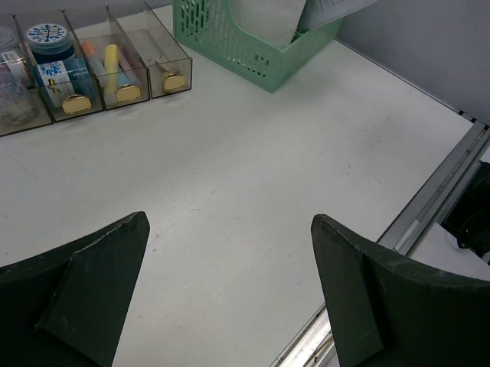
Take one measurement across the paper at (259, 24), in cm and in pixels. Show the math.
Actual size ≈ 11.3 cm
Edges: (238, 24), (297, 24)
Size in pixels = 297 - 238 = 59 px
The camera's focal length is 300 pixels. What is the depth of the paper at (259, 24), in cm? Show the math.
Distance = focal length · actual size / size in pixels = 300 · 11.3 / 59 = 57.5 cm
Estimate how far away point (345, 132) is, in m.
0.555
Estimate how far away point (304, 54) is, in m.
0.625
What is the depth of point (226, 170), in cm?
46.5
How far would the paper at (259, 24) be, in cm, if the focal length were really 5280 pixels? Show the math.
Distance = focal length · actual size / size in pixels = 5280 · 11.3 / 59 = 1011.3 cm
